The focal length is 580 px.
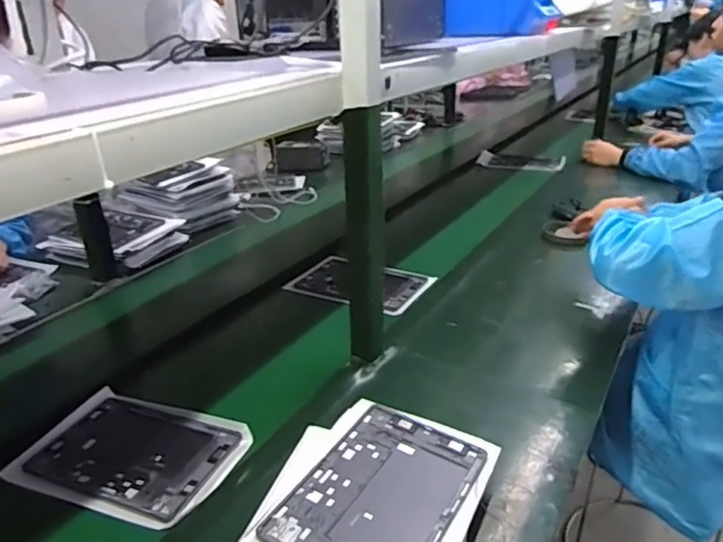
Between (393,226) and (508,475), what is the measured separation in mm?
901

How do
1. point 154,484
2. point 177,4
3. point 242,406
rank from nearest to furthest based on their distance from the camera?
point 154,484
point 242,406
point 177,4

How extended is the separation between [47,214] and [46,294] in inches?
19.01

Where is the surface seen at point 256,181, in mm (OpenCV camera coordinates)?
(-331, -278, 1824)

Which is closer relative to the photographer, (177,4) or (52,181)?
(52,181)

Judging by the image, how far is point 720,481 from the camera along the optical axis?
3.548ft

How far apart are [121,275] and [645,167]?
1608mm

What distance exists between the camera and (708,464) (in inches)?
42.34

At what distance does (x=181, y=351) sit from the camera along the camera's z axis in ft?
3.293

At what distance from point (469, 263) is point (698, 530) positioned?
0.719 metres

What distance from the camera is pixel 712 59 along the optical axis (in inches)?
89.16

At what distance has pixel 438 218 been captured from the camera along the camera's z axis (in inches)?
66.10

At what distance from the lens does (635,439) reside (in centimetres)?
116.9

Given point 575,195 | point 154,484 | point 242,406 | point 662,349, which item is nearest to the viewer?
point 154,484

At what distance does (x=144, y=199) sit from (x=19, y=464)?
86.0 centimetres

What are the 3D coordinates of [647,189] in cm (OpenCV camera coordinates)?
(90.8, -25.7, 186.0)

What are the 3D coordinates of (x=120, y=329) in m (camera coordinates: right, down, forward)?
(-0.494, 0.120, 1.169)

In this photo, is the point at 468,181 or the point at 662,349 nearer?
the point at 662,349

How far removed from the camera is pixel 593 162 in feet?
6.787

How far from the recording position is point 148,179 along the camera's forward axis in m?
1.446

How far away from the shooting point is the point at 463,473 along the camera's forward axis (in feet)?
2.213

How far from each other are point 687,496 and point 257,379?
88.6 centimetres
